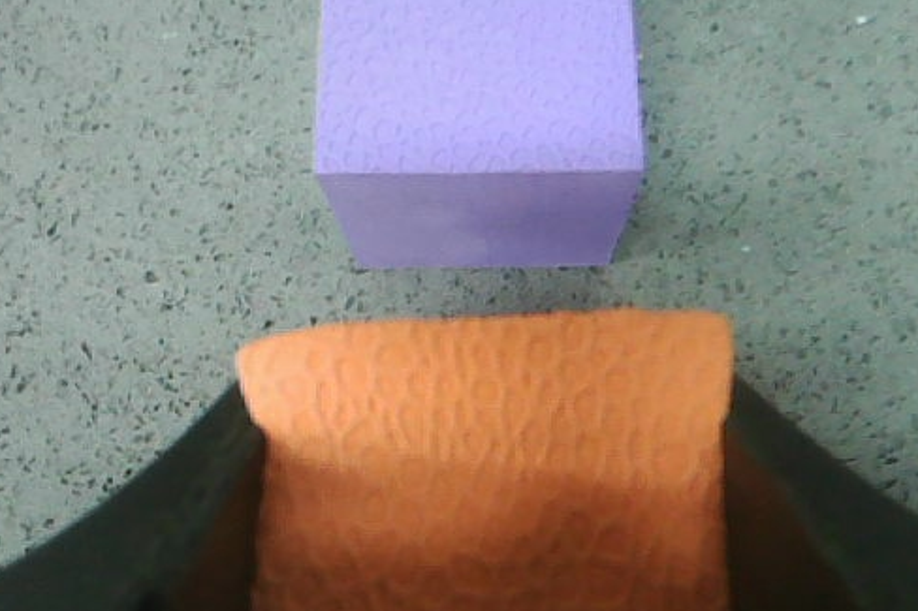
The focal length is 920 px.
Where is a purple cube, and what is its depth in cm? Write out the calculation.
Position in the image: (478, 141)
Opposite edges: (318, 81), (636, 81)
Size in the image = 636 − 318 = 318 px
True size ≈ 5.9 cm
Distance from the camera = focal length × true size / size in the image = 920 × 5.9 / 318 = 17.1 cm
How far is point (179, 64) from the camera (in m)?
0.242
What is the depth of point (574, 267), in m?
0.221
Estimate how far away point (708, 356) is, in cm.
10.3
